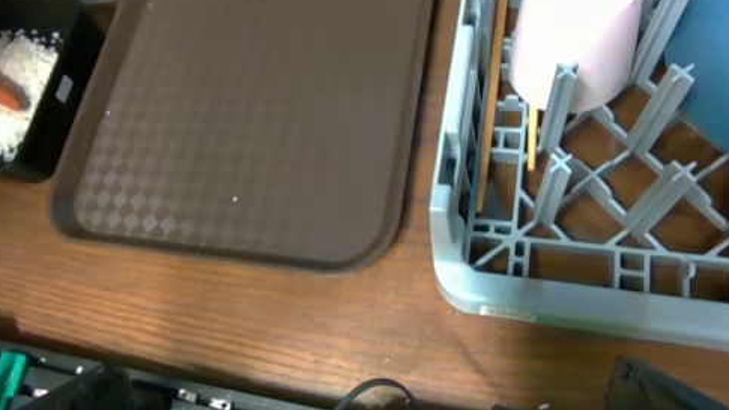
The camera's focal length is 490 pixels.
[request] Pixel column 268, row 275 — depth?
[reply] 35.1 centimeters
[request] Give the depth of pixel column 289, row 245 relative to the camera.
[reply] 35.3 centimeters
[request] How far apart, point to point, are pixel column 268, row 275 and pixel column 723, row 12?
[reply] 30.9 centimeters
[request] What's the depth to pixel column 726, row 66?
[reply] 25.2 centimeters
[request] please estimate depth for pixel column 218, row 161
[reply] 39.2 centimeters
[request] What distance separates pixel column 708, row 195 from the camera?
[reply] 28.1 centimeters
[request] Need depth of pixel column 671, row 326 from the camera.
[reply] 25.7 centimeters
